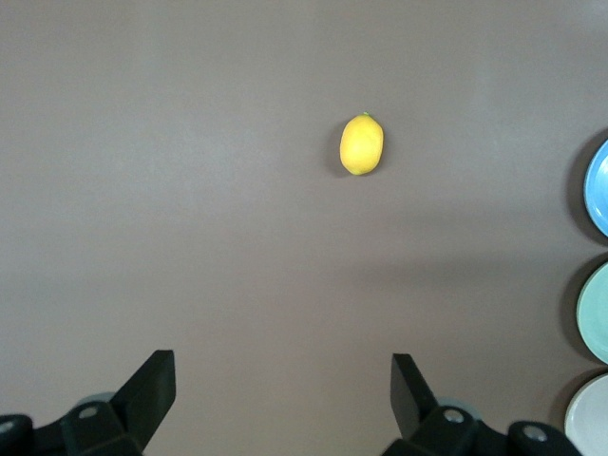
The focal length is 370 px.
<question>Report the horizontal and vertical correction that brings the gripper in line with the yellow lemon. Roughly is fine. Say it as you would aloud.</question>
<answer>right: eighty-eight millimetres; up: one hundred fifty-eight millimetres</answer>
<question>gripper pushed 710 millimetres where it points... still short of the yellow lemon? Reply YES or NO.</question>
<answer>NO</answer>
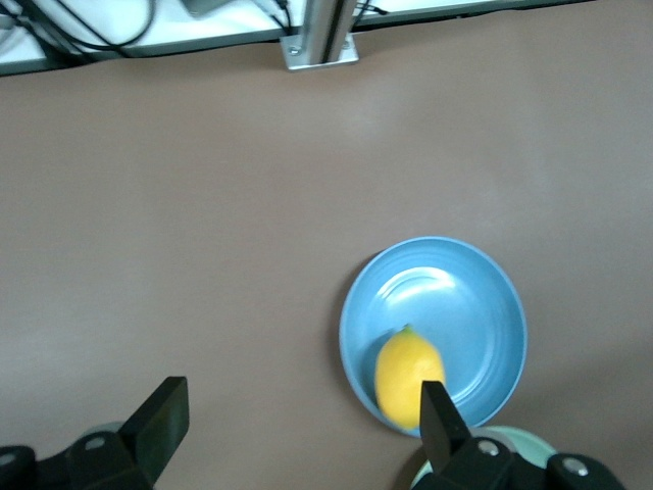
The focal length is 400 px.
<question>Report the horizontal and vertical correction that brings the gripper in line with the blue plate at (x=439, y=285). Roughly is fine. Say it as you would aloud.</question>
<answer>right: one hundred twenty-eight millimetres; up: one millimetre</answer>
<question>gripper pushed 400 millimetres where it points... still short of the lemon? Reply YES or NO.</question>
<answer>NO</answer>
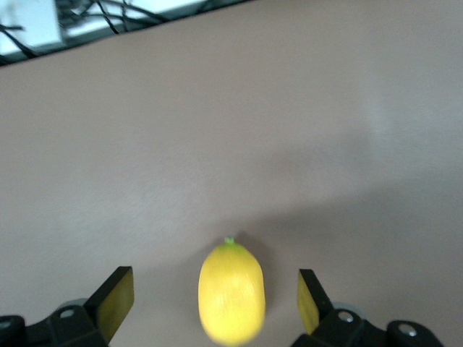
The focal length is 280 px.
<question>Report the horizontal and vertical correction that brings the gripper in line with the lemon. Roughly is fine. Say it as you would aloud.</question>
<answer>right: seven millimetres; down: thirty-seven millimetres</answer>
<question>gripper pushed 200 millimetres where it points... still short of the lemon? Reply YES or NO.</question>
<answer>NO</answer>
